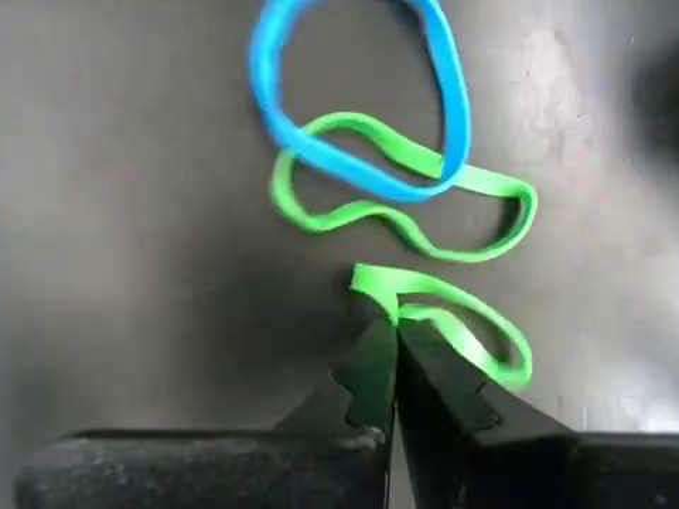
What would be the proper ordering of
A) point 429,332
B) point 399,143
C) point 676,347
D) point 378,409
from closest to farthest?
1. point 378,409
2. point 429,332
3. point 399,143
4. point 676,347

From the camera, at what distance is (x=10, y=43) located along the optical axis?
0.334 feet

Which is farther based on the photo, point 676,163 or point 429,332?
point 676,163

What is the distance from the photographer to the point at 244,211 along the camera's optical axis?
113mm

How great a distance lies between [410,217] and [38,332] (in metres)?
0.092

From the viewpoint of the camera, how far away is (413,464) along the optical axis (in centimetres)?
8.4

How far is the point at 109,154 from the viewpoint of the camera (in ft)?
0.349

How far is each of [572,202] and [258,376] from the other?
10.4cm

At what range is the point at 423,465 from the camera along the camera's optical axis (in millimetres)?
77

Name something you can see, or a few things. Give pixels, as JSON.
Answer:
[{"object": "blue band", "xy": [358, 85]}]

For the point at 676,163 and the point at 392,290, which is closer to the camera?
the point at 392,290

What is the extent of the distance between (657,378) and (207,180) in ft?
0.494

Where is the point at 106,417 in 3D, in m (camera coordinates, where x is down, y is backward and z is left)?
(0.037, -0.105, 0.053)

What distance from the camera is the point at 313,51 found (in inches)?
4.63

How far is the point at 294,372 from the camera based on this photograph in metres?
0.116

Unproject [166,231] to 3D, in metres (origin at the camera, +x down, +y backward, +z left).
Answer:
(-0.005, -0.109, 0.041)

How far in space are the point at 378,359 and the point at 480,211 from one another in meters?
0.066

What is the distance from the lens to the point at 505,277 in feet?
0.427
